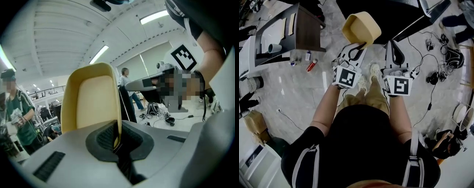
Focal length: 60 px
### Report the depth difference of the surface at (131, 46) with respect to the surface at (86, 57). Reply in plain English.
The surface at (131, 46) is farther by 0.38 metres.

### What's the depth to the surface at (73, 67)? Reply in plain English.
About 2.65 metres from the camera.

### Could you tell me how far apart the surface at (86, 57) and the surface at (160, 54) really are? Reply in plain English.
About 3.90 metres, straight-line.

### Give me the depth of the surface at (136, 69). Reply in plain English.
It's roughly 3.30 metres from the lens.

### Looking at this photo, would you say the surface at (105, 54) is nearer to the camera than the surface at (136, 63)?
yes

### depth of the surface at (160, 54)
Reply in plain English.
2.26 metres.

### Could you tell me how far apart the surface at (136, 63) and the surface at (73, 67) really are? Reply in plain English.
My estimate is 3.90 metres.

